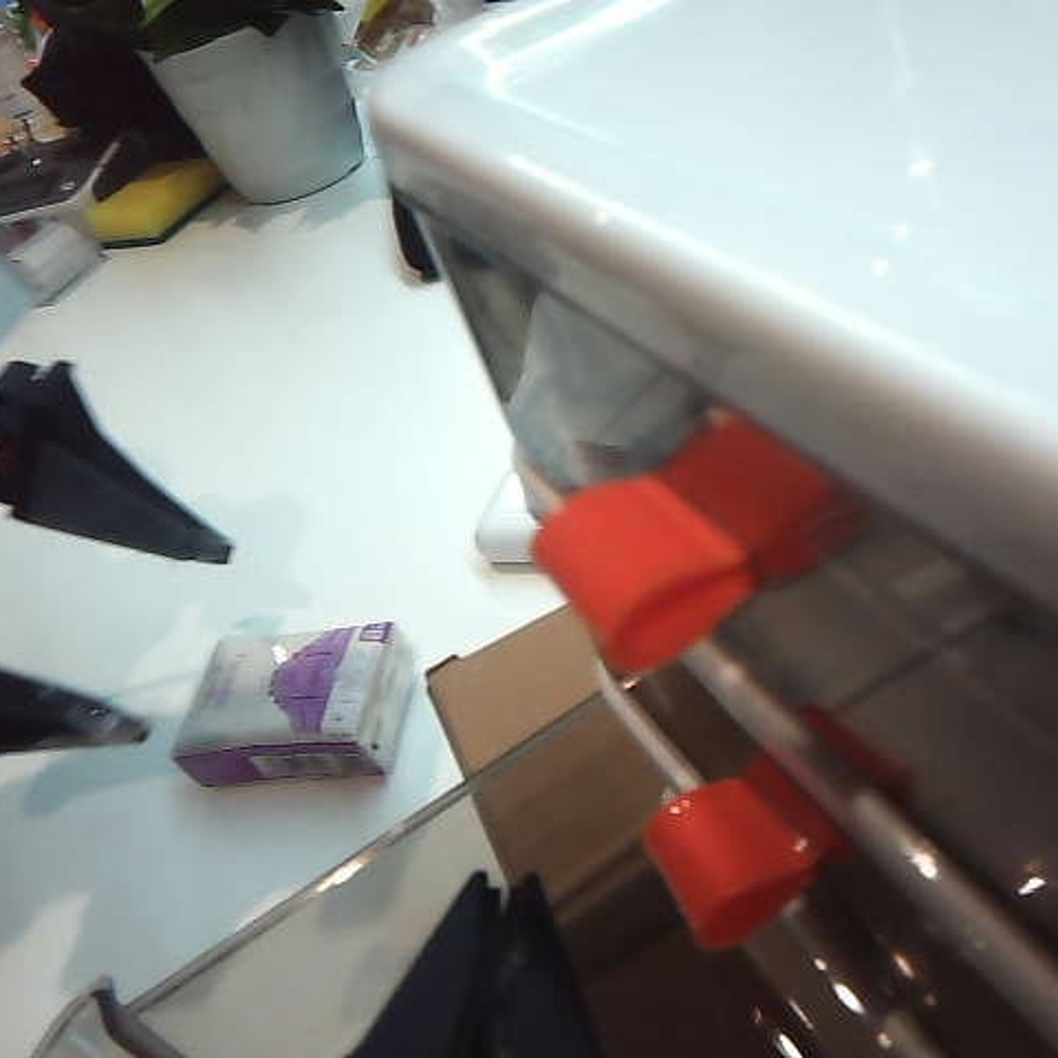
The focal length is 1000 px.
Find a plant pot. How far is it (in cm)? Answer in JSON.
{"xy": [267, 104], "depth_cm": 78.5}
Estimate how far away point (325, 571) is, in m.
0.460
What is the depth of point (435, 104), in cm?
10.5
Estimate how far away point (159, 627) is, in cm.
46.0
